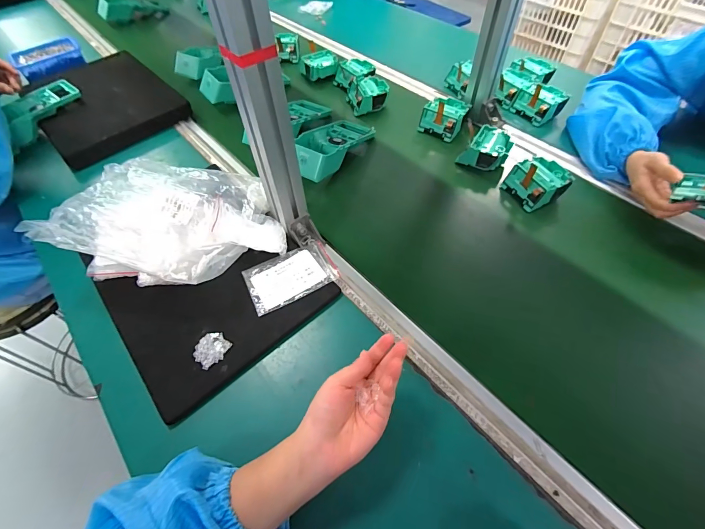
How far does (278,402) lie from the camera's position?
38.8cm

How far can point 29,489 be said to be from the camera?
102.2cm

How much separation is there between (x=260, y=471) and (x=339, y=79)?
76.5cm

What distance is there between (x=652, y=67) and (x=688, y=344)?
1.556ft

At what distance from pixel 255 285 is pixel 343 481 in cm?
25.6

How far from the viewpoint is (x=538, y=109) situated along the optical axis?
66.0 cm

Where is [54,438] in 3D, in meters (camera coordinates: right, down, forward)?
(-0.923, 0.539, 1.073)

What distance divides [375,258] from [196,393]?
0.30 meters

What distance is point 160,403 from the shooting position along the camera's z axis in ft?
1.29

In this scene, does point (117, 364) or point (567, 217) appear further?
point (567, 217)

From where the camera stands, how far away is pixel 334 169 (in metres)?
0.60

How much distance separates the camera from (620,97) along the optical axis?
0.59 meters

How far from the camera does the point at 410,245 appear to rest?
55.0 cm

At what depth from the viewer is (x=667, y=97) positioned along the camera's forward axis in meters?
0.58

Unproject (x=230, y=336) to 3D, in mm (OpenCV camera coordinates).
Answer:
(-151, 89, 428)

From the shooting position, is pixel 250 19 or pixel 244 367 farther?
pixel 244 367

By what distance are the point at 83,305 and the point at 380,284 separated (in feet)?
1.37

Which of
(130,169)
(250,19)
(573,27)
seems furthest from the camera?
(573,27)

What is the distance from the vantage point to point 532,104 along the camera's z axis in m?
0.66

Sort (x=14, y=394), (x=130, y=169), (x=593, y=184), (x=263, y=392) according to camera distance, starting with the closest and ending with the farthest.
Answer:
(x=263, y=392)
(x=130, y=169)
(x=593, y=184)
(x=14, y=394)

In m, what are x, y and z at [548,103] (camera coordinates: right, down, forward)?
(0.368, -0.303, 0.651)

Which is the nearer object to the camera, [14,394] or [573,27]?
[14,394]

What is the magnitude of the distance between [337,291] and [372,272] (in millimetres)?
96
